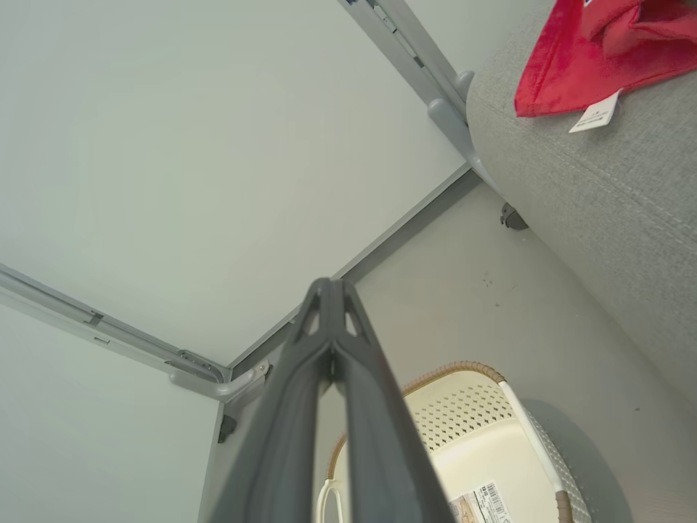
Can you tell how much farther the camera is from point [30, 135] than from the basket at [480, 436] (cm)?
around 12.4 centimetres
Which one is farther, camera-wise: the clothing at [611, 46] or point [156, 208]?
point [156, 208]
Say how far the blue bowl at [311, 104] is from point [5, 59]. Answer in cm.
not in view
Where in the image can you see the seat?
[654, 196]
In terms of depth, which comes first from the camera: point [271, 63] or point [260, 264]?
point [271, 63]
